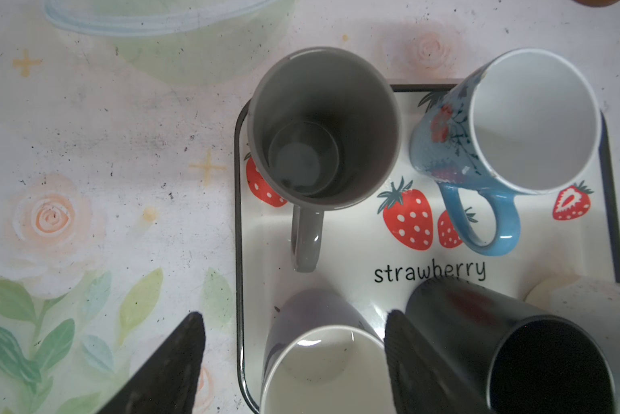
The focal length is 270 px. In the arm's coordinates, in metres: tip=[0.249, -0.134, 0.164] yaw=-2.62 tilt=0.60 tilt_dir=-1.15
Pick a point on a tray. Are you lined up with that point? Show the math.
Tray: pixel (347, 254)
Where the gripper would land if lowered vertically: (283, 258)
Gap right in the image ≈ 0.058 m
Gap up in the image ≈ 0.001 m
Image right, in the arm's axes = (cos(yaw), sin(yaw)) = (cos(-2.62), sin(-2.62)) = (-0.867, -0.498)
Image up, in the arm's axes = (-sin(yaw), cos(yaw)) = (0.498, -0.867)
Move = gap right × image right + gap up × image up = 0.058 × (-0.867, -0.498) + 0.001 × (0.498, -0.867) = (-0.050, -0.030) m
Target = tip + move = (0.249, -0.134) + (-0.050, -0.030) = (0.199, -0.164) m
Length of the move = √((-0.050)² + (-0.030)²) = 0.058 m
Lined up (within 0.02 m)? 0.058 ≥ 0.02, so no
